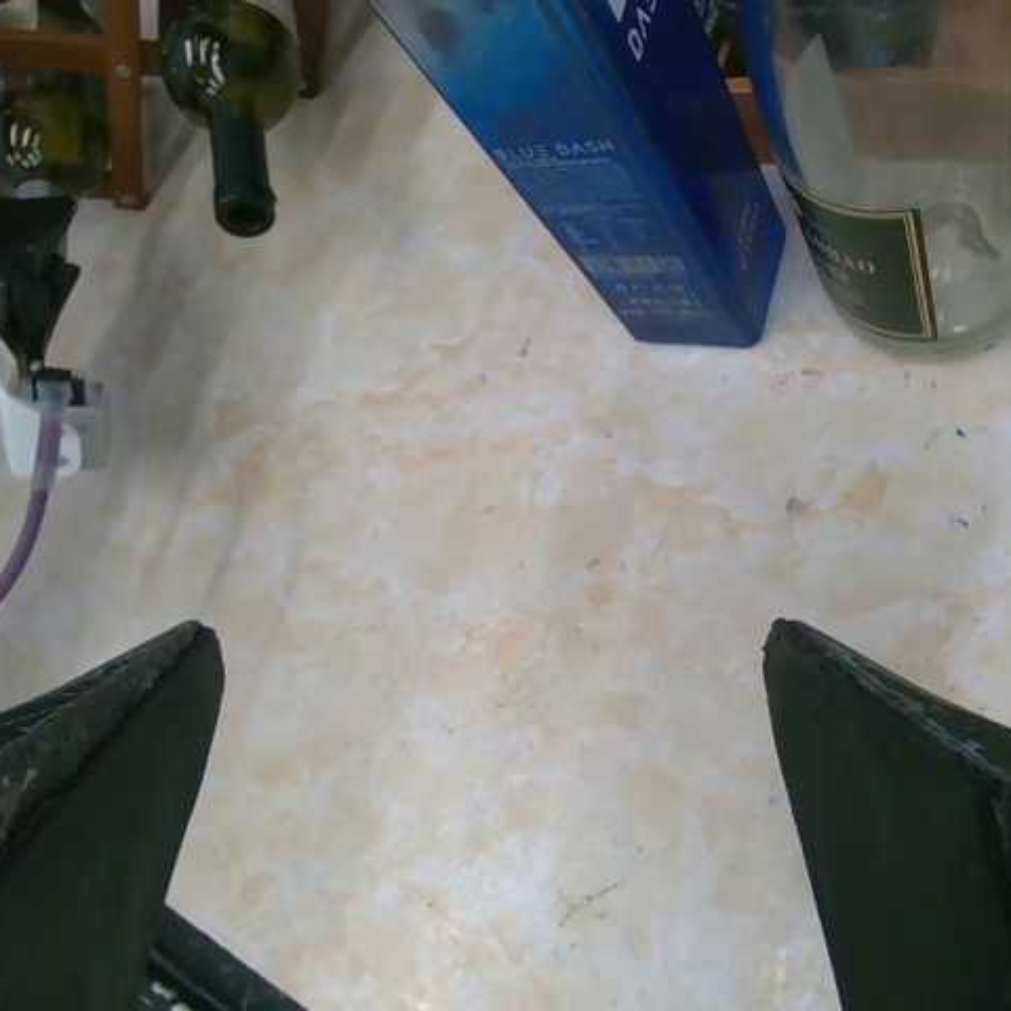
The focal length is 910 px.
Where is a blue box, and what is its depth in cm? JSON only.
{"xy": [580, 83], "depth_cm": 24.9}
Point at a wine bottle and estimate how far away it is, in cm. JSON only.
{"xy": [228, 41], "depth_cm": 46.9}
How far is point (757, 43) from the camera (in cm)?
23.9
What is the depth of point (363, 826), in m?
0.402
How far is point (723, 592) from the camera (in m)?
0.357
